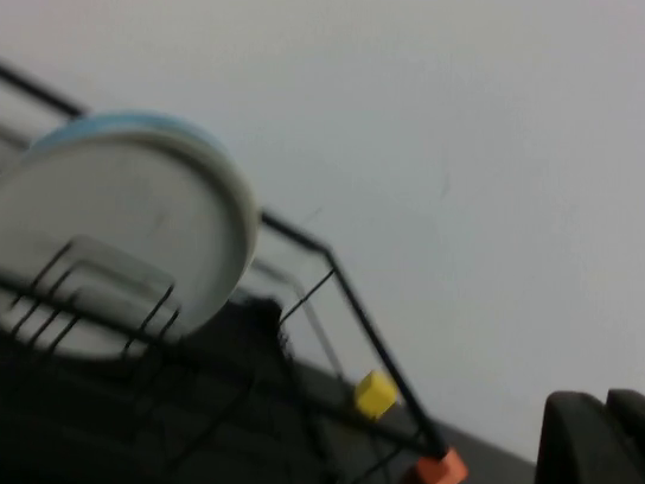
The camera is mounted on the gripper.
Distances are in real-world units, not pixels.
What's the distance between the spot at pixel column 476, row 266 and the spot at pixel column 631, row 77?
10.5 inches.
camera to the spot at pixel column 295, row 352 distance pls
33.9 inches.
Could you figure out which of the spot at pixel column 55, row 33 and the spot at pixel column 205, row 369 is farther away?
The spot at pixel column 55, row 33.
